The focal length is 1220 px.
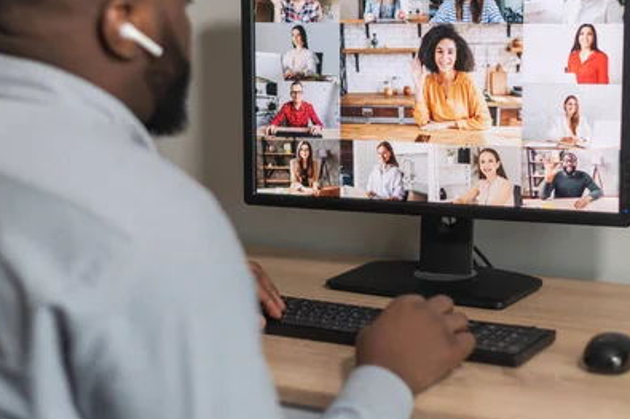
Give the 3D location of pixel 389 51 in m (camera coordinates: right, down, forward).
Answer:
(0.11, -0.22, 1.70)

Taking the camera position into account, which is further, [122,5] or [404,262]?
[404,262]

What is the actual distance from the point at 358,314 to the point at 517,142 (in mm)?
333

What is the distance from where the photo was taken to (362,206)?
1.77m

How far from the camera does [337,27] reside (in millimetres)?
1731

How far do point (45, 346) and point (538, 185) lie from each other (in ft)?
3.03

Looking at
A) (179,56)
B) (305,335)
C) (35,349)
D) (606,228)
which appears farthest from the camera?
(606,228)

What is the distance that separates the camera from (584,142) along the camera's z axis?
5.32ft

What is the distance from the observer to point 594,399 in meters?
1.27

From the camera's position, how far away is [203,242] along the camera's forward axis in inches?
36.5

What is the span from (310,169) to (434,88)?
0.78 ft

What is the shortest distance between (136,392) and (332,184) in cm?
91

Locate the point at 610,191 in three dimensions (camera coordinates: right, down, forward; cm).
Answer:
(40, -2, 163)

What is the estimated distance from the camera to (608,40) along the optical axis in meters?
1.59

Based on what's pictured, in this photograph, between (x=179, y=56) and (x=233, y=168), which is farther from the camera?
(x=233, y=168)

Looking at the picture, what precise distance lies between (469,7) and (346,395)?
2.29ft

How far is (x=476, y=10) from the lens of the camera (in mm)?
1647

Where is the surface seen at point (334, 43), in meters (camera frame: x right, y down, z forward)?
(0.03, -0.24, 1.74)

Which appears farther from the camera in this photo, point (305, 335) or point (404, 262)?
point (404, 262)

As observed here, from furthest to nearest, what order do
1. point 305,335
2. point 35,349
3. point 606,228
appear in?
1. point 606,228
2. point 305,335
3. point 35,349

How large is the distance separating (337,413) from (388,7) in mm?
749

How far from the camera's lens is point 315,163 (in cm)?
179

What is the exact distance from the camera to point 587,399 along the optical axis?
1.27 m
